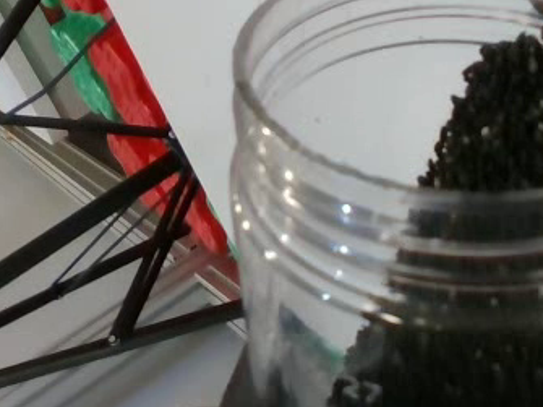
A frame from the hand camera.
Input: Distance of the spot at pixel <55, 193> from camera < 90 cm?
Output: No.
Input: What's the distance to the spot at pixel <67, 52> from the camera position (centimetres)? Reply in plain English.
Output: The z-distance from the camera to the spot at pixel <67, 52> is 113.2 cm.
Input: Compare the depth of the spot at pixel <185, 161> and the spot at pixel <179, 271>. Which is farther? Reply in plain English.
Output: Measured from the camera, the farther of the spot at pixel <185, 161> and the spot at pixel <179, 271> is the spot at pixel <179, 271>.
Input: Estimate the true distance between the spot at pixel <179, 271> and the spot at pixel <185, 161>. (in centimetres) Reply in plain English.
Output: The estimated distance from the spot at pixel <185, 161> to the spot at pixel <179, 271> is 24.6 cm.
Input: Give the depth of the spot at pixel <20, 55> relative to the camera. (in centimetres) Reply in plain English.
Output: The range from the camera to the spot at pixel <20, 55> is 121.1 cm.
